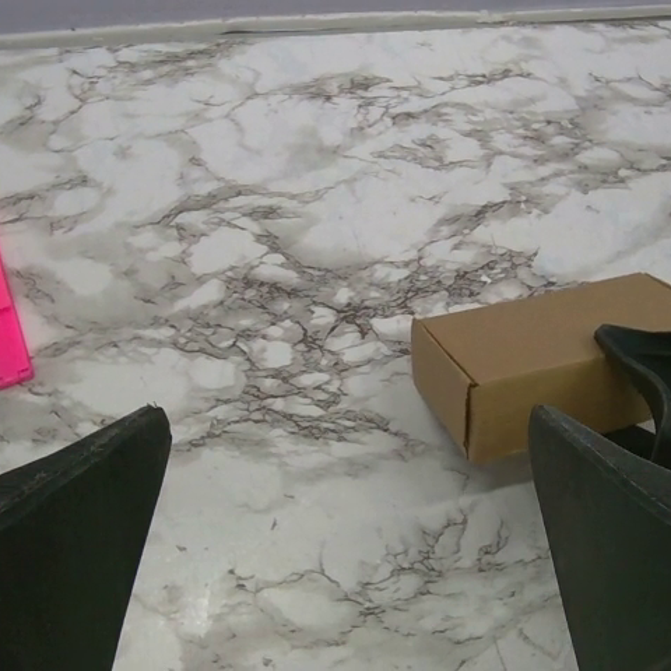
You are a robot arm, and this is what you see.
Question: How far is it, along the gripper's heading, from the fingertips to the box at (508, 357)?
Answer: about 13.3 cm

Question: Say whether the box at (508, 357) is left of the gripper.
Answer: nope

